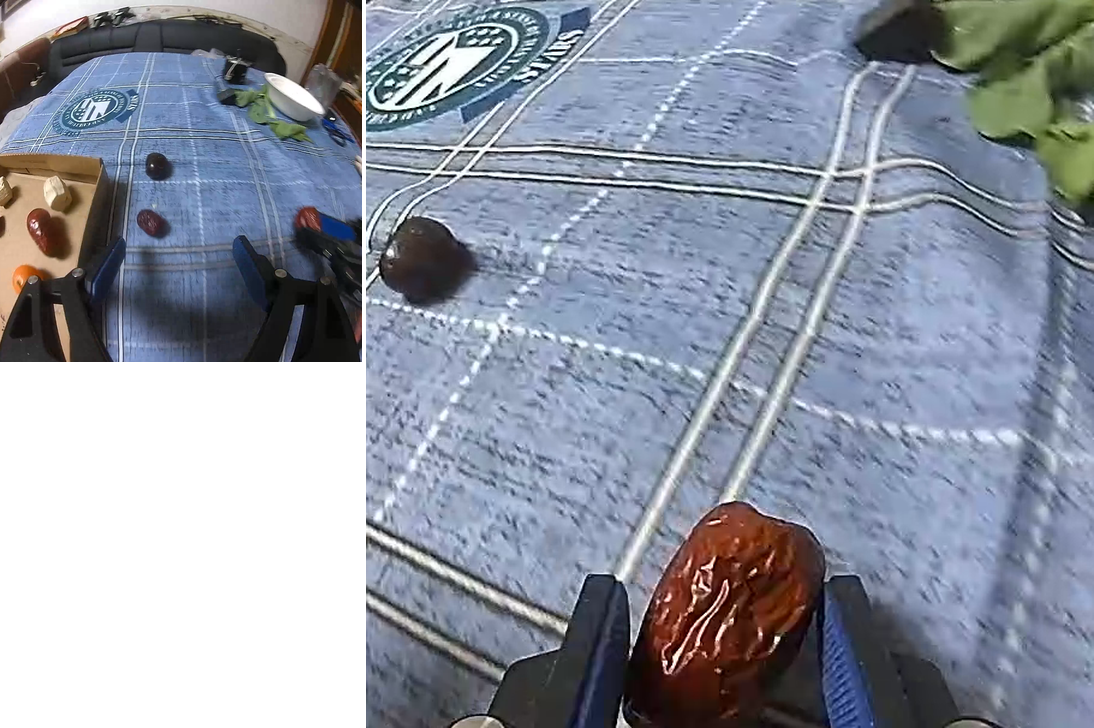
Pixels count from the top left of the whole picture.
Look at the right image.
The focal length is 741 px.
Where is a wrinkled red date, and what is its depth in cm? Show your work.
Pixel: (723, 626)
Opposite edges: (651, 596), (790, 667)
Size in pixels = √((790 - 651)² + (667 - 596)²) = 156 px
Real size ≈ 2.5 cm
Depth = focal length · real size / size in pixels = 741 · 2.5 / 156 = 11.9 cm
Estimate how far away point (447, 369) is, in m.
0.203
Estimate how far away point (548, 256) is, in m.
0.219
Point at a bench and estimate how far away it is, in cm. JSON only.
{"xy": [960, 349], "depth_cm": 16.9}
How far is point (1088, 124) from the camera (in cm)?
19.3
